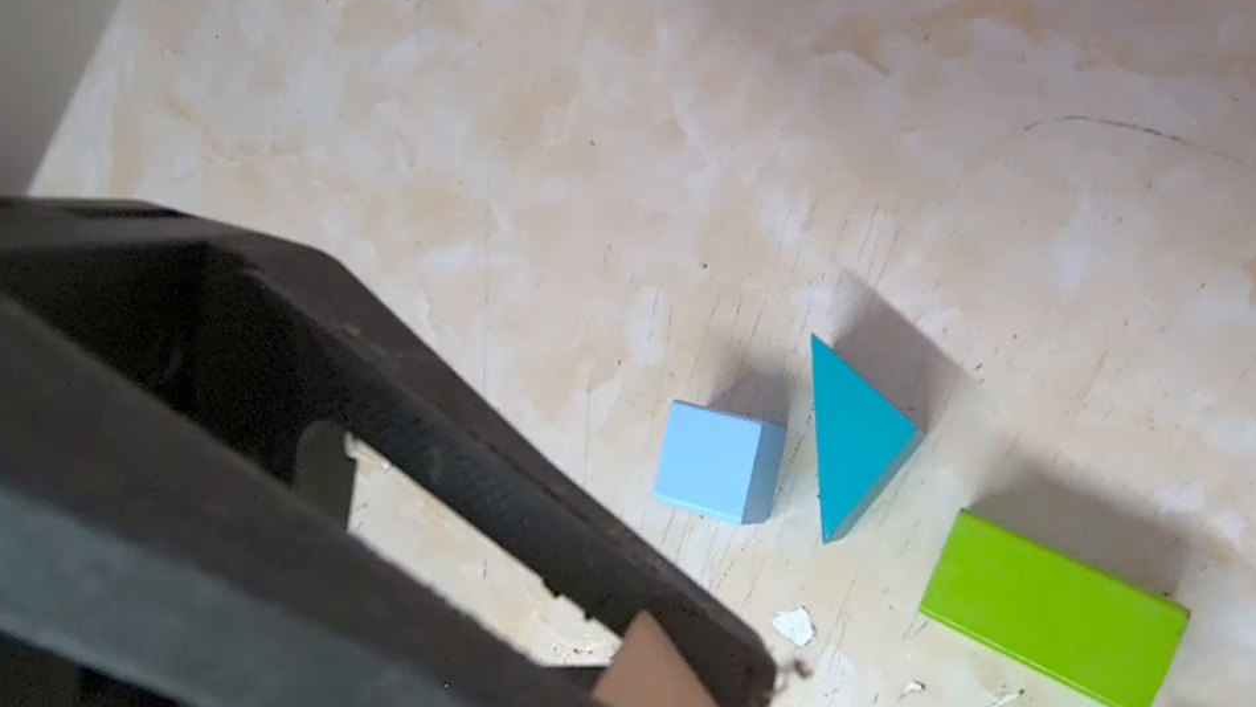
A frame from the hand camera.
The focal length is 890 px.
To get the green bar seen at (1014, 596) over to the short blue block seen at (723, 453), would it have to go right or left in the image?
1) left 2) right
1
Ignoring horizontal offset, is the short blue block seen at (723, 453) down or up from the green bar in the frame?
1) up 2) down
1
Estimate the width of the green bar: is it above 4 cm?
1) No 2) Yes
1
